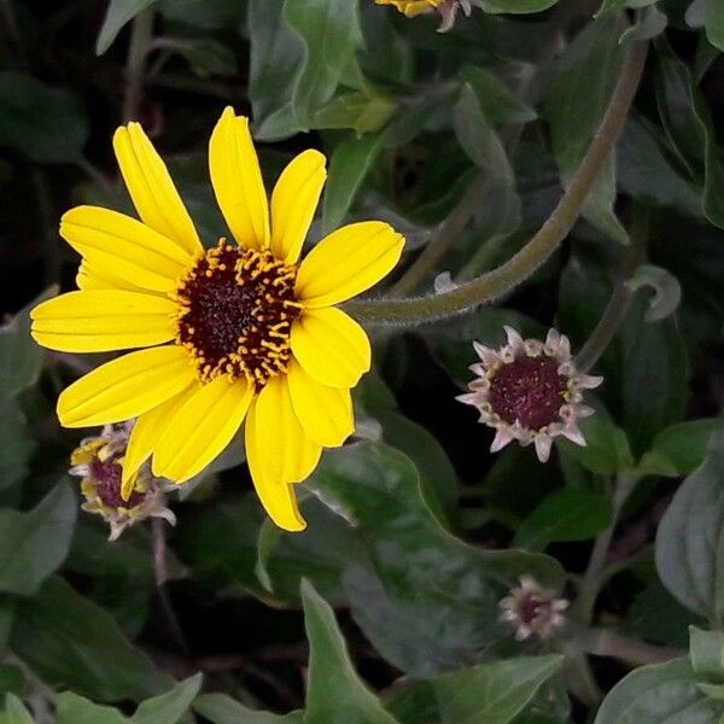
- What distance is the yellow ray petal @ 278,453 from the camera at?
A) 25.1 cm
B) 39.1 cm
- A
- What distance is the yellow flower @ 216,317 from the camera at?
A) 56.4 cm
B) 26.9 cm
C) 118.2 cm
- B
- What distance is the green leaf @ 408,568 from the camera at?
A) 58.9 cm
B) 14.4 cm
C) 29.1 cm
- C
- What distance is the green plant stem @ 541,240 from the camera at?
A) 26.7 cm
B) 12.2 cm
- A
